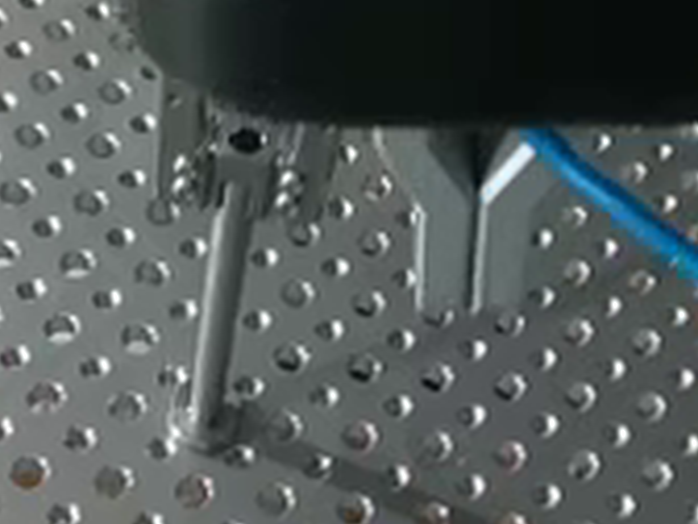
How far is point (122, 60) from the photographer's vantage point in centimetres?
37.9

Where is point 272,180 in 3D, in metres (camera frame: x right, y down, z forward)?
(-0.014, -0.015, 0.229)

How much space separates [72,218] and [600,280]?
0.151m

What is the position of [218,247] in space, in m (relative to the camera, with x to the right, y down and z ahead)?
(-0.026, -0.003, 0.248)

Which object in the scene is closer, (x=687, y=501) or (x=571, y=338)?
(x=687, y=501)

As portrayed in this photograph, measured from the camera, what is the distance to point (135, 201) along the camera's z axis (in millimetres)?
355

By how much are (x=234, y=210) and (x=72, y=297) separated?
0.378 ft

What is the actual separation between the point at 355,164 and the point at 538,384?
8.5cm

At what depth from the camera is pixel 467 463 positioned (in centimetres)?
33.0

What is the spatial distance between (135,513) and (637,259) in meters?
0.161

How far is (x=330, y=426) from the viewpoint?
12.95 inches

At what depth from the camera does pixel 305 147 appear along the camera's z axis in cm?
21.8

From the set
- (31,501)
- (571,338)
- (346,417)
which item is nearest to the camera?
(31,501)

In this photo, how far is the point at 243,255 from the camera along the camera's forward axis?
0.821 ft

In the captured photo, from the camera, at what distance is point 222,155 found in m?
0.222

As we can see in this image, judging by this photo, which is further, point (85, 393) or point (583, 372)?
point (583, 372)

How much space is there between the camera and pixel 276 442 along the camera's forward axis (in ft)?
1.065

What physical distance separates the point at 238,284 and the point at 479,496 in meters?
0.103

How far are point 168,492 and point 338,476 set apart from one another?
43 mm

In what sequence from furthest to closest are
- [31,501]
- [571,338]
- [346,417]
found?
1. [571,338]
2. [346,417]
3. [31,501]

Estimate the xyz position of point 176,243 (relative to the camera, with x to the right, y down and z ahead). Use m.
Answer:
(-0.048, -0.005, 0.350)

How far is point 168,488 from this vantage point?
314mm

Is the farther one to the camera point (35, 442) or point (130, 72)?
point (130, 72)
